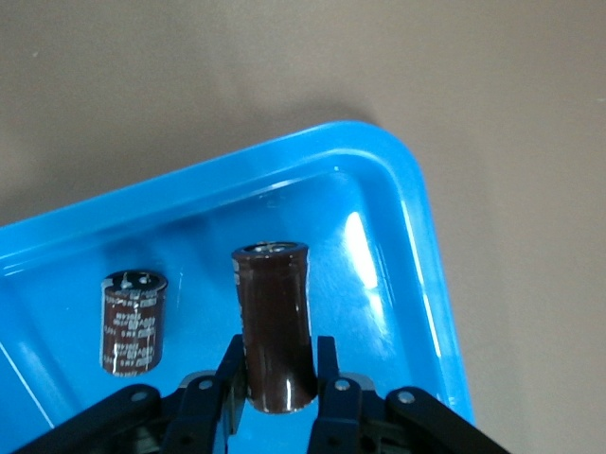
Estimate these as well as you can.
Pixel [534, 329] sits 22.0 centimeters from the camera.
Judging by eye, the maroon-brown electrolytic capacitor located at [274, 313] is 13.0 centimeters from the camera.
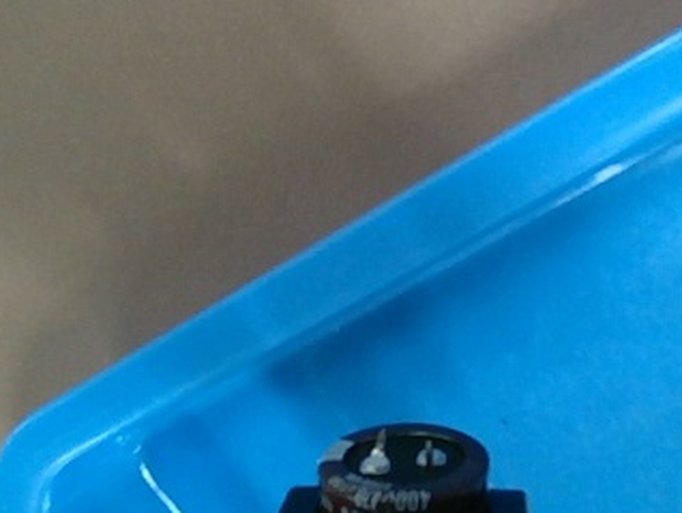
Pixel [582, 198] sits 17.5 centimeters from the camera.
Judging by eye, pixel [372, 125] is 18.5 centimeters from the camera.
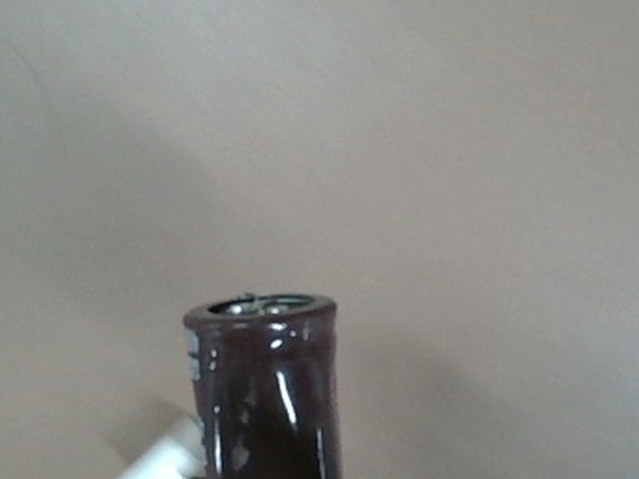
The dark maroon electrolytic capacitor located at [271, 455] sits 13.0 centimeters from the camera.
Judging by eye, pixel [286, 284] is 25.7 centimeters from the camera.
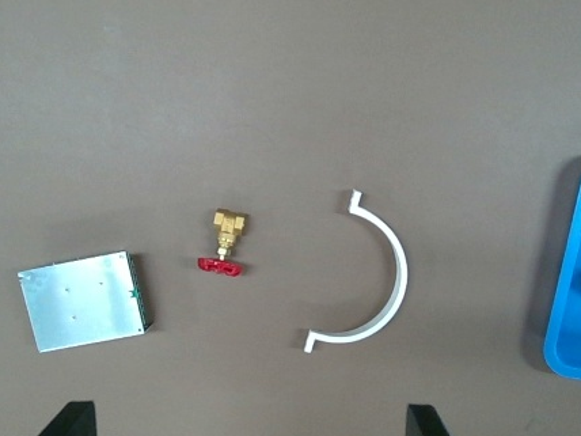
Pixel [136, 299] sits 59.8 centimeters from the camera.
Judging by eye, pixel [576, 368] is 60.9 centimeters from the camera.
